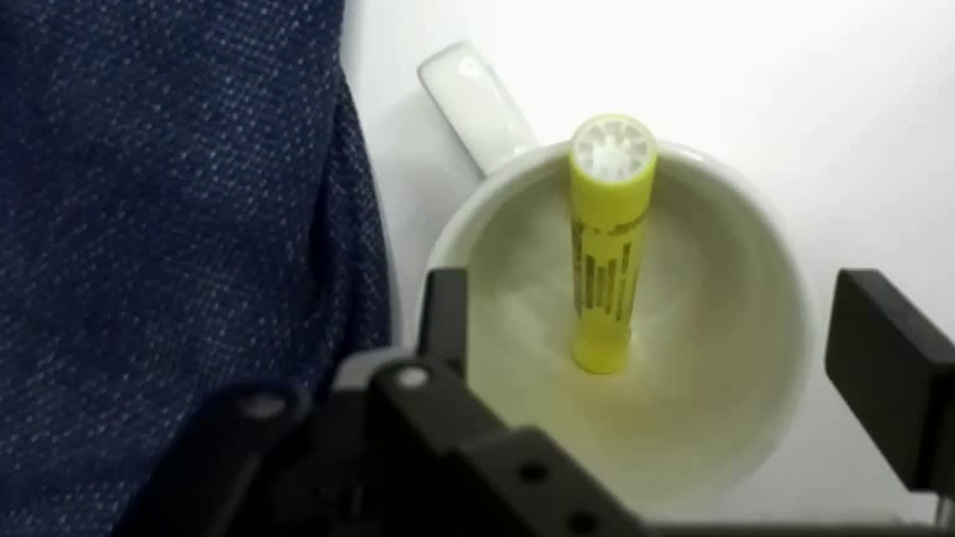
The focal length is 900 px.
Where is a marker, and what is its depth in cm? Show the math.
Location: (608, 260)
Endpoints: (570, 239), (641, 248)
Span in pixels = √((641 - 570)² + (248 - 239)²) = 72 px
Physical span ≈ 1.6 cm
Depth = focal length · physical span / span in pixels = 900 · 1.6 / 72 = 20.0 cm
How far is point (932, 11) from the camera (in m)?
0.27
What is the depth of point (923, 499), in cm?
30.0
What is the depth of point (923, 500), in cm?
30.0
